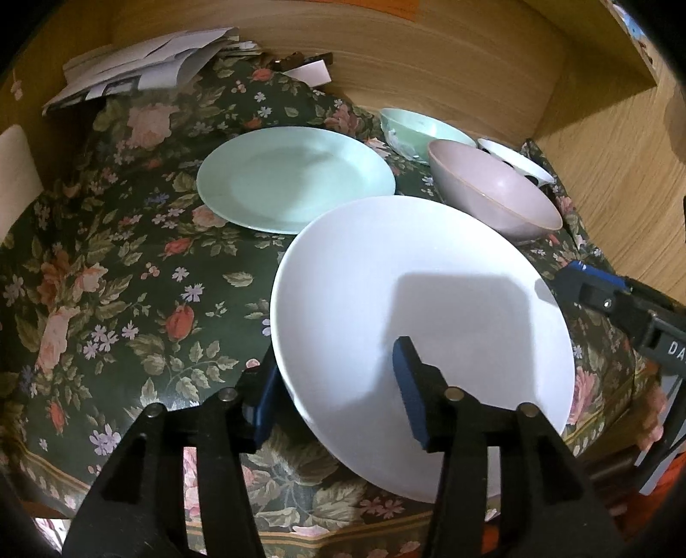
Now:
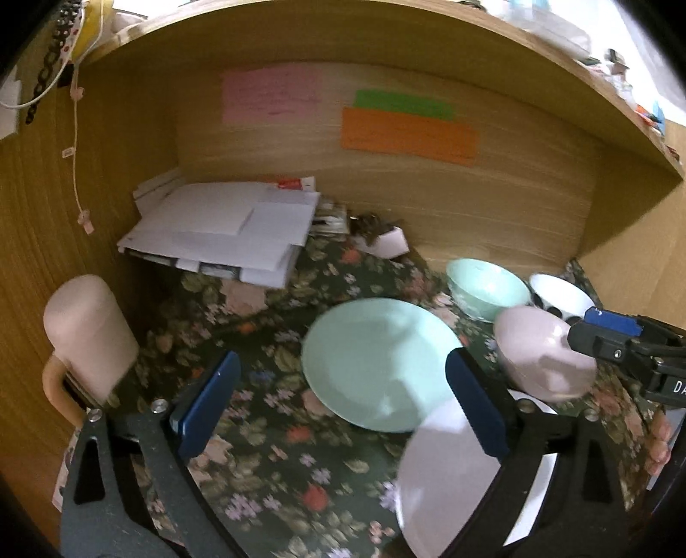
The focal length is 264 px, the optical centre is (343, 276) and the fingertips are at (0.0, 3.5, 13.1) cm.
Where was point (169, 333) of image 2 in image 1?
[79, 183]
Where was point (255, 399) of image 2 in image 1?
[143, 220]
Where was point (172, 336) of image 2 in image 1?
[80, 185]
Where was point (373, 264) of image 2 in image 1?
[287, 84]
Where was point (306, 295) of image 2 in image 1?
[212, 117]
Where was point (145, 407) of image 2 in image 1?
[39, 251]
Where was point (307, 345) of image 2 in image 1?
[205, 163]
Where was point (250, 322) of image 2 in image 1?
[156, 158]
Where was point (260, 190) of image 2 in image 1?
[181, 32]
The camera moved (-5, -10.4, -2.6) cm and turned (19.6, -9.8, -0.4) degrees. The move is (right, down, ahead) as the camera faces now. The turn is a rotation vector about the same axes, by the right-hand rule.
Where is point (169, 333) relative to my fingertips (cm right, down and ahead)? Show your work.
Same point in image 1: (79, 183)
Lens distortion: too large to triangulate
Depth by eye ≈ 25.9 cm
Right of the camera ≈ -20.6 cm
Down from the camera ≈ 6.7 cm
From the fingertips = (right, down, depth) - fingertips = (-20.6, 6.7, 25.9) - (0.0, 3.5, 13.1) = (-20.6, 3.2, 12.8) cm
If I closed now, would that point be between the fingertips? no
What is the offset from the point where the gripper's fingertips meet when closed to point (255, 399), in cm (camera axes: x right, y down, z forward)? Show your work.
Same point in image 1: (143, 220)
Lens distortion: too large to triangulate
Depth by eye ≈ 22.9 cm
Right of the camera ≈ -8.6 cm
Down from the camera ≈ 12.0 cm
From the fingertips = (right, down, depth) - fingertips = (-8.6, 12.0, 22.9) - (0.0, 3.5, 13.1) = (-8.6, 8.5, 9.8) cm
If I closed now, would that point be between the fingertips? no
